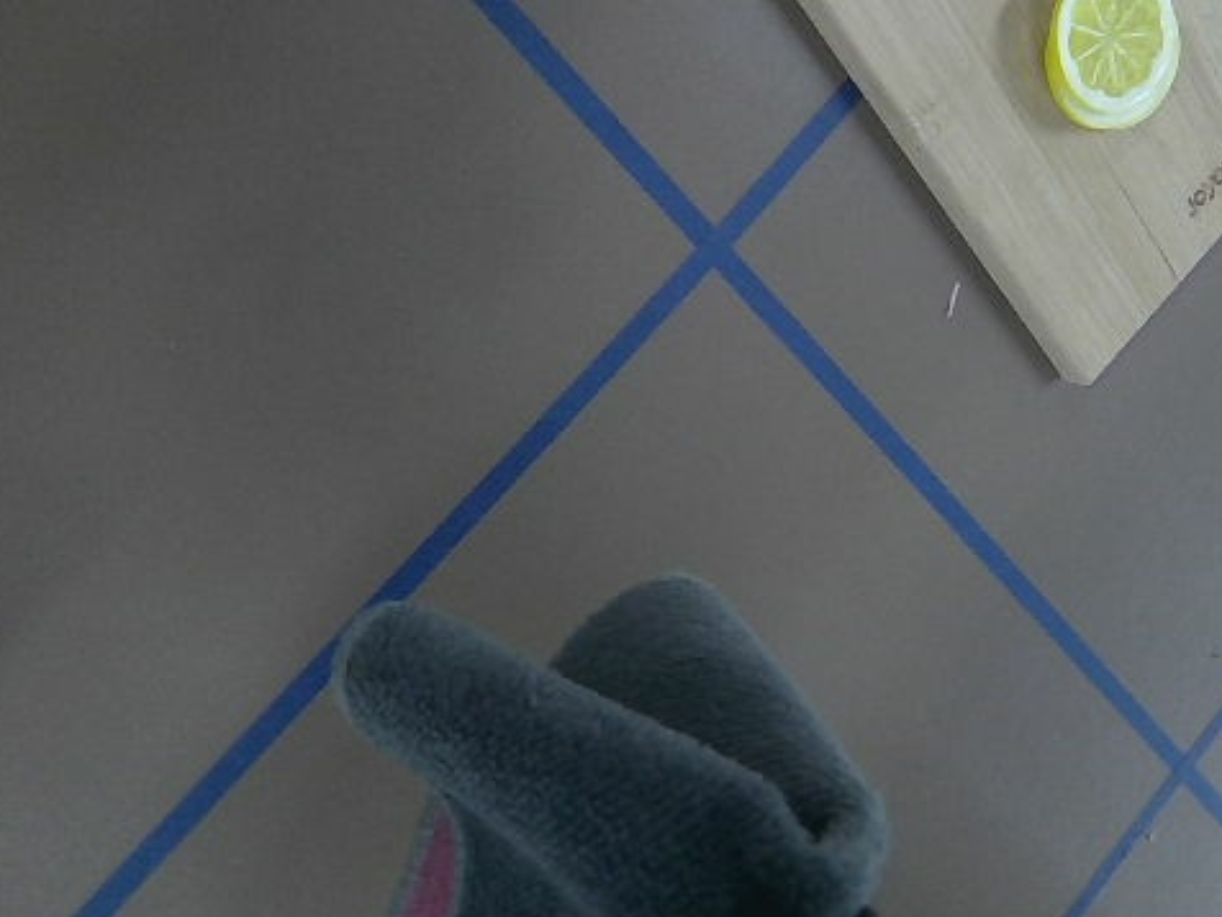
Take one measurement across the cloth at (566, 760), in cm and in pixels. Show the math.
Actual size: about 5.8 cm
Opposite edges: (406, 760), (851, 760)
Apparent size = 851 - 406 = 445 px
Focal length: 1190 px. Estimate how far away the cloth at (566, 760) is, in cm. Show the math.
Depth = focal length * actual size / apparent size = 1190 * 5.8 / 445 = 15.5 cm
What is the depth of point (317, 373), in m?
0.386
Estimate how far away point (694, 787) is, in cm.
13.9
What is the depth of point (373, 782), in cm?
42.2
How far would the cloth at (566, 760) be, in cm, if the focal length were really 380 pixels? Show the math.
Depth = focal length * actual size / apparent size = 380 * 5.8 / 445 = 5.0 cm
